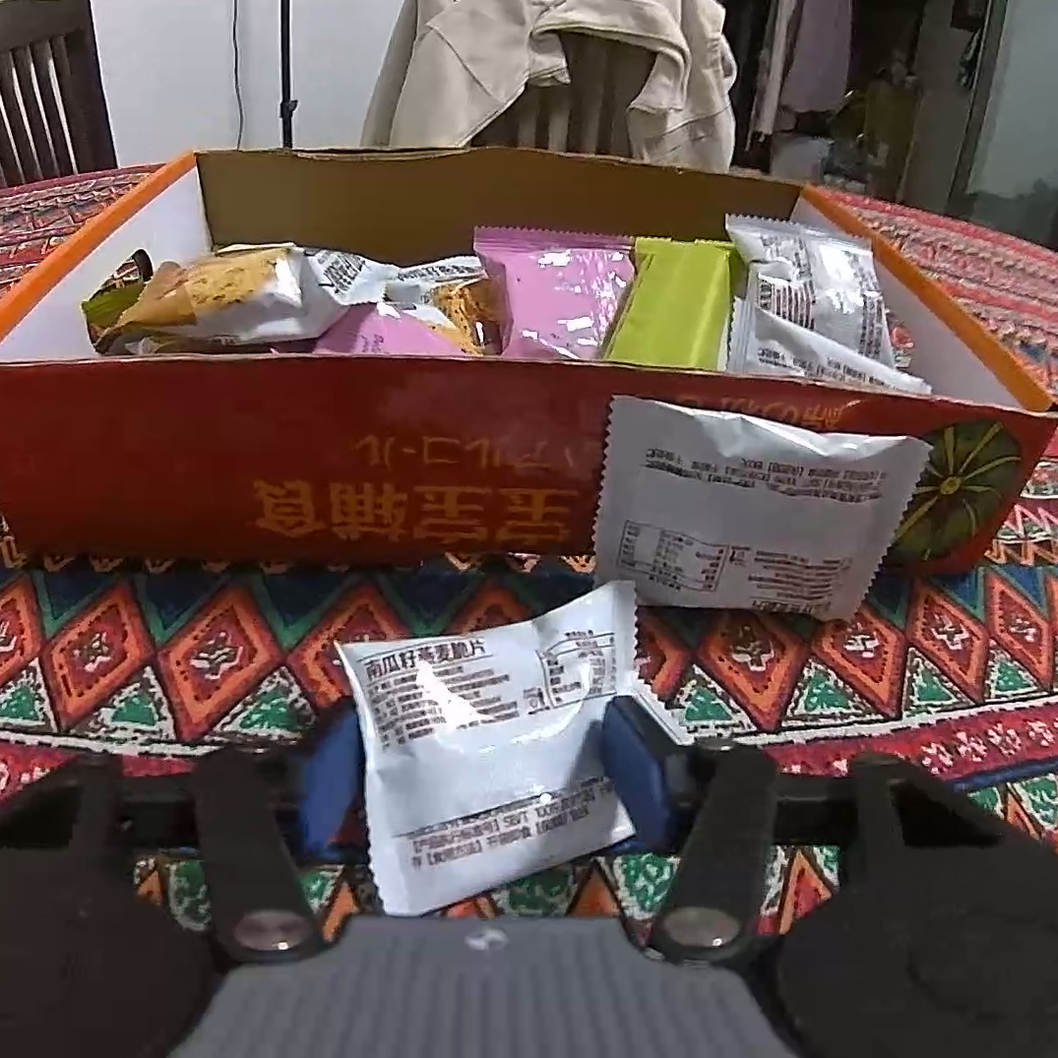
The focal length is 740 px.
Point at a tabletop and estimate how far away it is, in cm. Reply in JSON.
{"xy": [4, 657], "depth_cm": 17.0}
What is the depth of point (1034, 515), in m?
0.247
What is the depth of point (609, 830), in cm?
14.0
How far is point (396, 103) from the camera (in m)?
1.001
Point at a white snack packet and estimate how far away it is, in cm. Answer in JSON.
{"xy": [496, 761], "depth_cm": 13.6}
